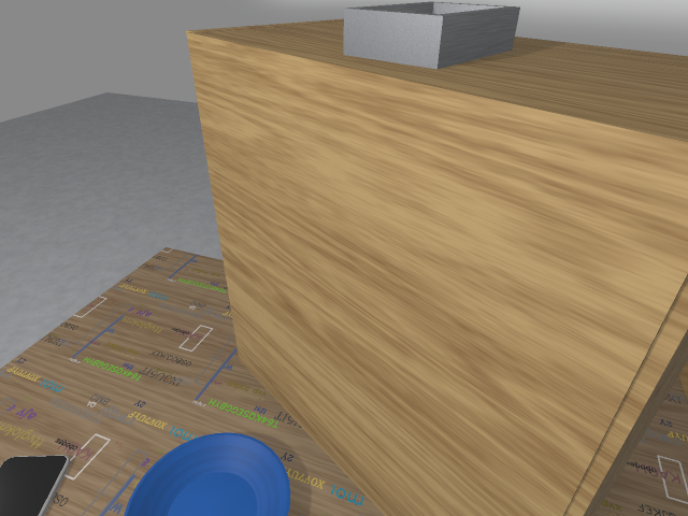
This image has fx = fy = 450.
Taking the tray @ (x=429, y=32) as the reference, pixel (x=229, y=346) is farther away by 40.1 centimeters.
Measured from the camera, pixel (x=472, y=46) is 29.9 centimeters away.
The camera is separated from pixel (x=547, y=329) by 23.7 centimeters.
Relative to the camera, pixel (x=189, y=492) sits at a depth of 48.1 centimeters.
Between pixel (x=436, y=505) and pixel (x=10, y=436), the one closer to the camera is pixel (x=436, y=505).
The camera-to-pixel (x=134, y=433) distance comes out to 54.6 centimeters.
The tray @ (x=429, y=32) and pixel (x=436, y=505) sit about 36.4 centimeters from each other.
